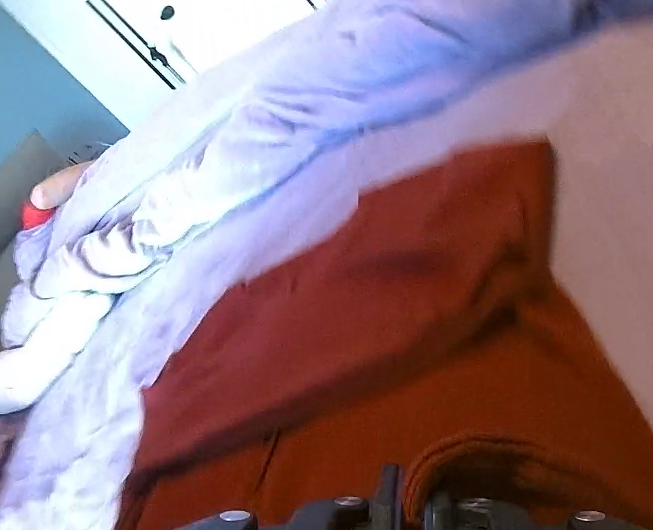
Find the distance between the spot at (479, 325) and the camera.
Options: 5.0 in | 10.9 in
10.9 in

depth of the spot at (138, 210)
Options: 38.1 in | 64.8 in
38.1 in

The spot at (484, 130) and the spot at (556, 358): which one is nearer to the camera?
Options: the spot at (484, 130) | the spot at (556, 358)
the spot at (556, 358)

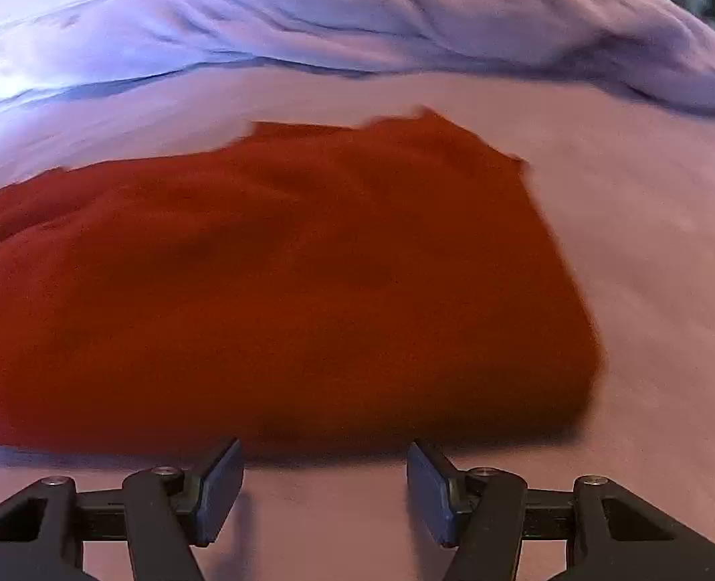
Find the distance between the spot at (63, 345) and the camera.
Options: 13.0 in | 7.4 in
7.4 in

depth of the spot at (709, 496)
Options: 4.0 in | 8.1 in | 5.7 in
5.7 in

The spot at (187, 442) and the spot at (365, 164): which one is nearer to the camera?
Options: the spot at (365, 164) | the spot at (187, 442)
the spot at (187, 442)

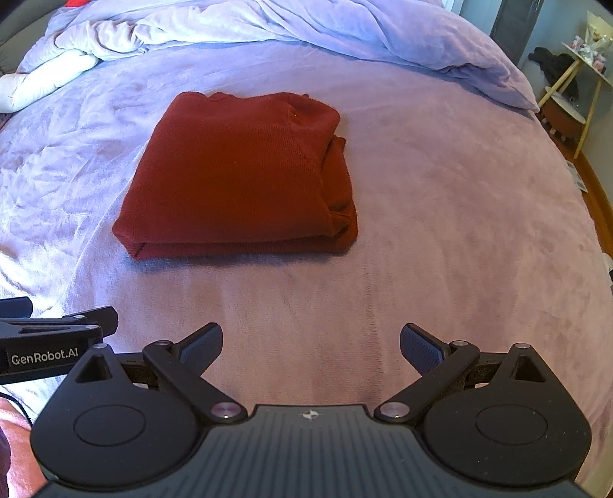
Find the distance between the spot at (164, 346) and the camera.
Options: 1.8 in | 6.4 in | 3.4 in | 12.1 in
3.4 in

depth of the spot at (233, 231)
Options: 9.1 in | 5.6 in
9.1 in

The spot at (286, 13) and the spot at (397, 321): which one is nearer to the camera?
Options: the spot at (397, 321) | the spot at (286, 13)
the spot at (397, 321)

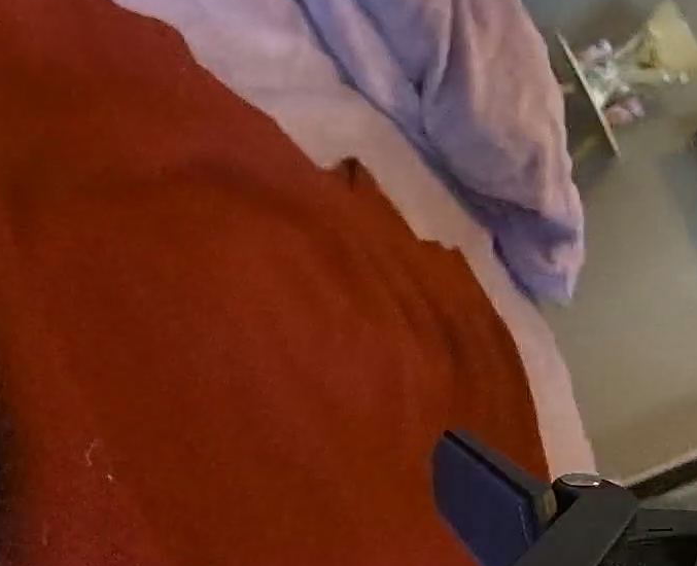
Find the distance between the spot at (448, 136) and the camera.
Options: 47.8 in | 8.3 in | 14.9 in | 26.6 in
26.6 in

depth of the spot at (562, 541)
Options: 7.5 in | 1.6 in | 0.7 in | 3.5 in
3.5 in

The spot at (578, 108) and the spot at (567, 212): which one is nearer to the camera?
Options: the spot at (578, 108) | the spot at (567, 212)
the spot at (567, 212)

